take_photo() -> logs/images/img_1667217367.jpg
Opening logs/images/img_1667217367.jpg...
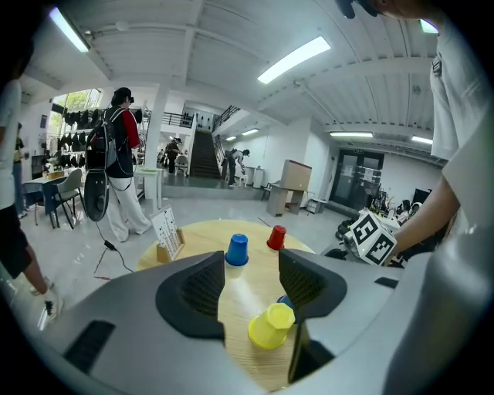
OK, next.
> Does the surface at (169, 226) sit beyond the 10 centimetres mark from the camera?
yes
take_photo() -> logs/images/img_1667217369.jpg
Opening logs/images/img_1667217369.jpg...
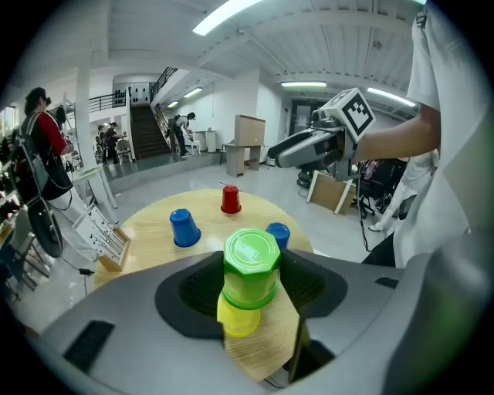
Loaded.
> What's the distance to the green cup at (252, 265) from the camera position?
8 centimetres
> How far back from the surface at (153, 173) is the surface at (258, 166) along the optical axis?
96 centimetres
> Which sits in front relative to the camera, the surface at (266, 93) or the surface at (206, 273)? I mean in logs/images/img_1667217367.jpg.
the surface at (206, 273)
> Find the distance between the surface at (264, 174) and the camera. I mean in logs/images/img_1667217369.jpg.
293 centimetres
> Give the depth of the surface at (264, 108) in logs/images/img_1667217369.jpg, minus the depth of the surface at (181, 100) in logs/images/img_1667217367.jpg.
-99 centimetres
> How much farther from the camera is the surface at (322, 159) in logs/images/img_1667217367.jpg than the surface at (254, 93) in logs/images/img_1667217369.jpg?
96 centimetres
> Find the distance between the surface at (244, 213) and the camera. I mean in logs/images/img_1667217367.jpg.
257 centimetres
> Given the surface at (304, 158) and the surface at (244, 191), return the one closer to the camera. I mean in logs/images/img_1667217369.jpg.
the surface at (304, 158)
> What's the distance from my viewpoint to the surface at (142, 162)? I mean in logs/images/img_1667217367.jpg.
193 centimetres
